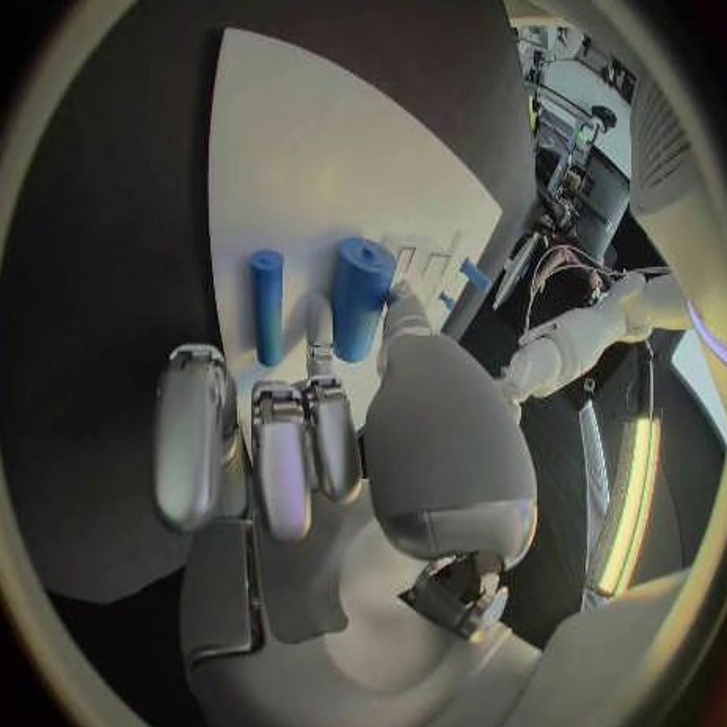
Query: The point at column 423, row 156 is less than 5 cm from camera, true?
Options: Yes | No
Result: No
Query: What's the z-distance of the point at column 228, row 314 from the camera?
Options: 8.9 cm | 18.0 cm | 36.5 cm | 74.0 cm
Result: 8.9 cm
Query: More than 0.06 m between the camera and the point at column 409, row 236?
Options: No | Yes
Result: Yes
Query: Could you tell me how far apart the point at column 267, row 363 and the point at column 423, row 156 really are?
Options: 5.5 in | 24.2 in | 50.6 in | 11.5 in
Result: 5.5 in
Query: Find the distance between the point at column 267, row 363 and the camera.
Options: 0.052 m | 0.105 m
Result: 0.105 m
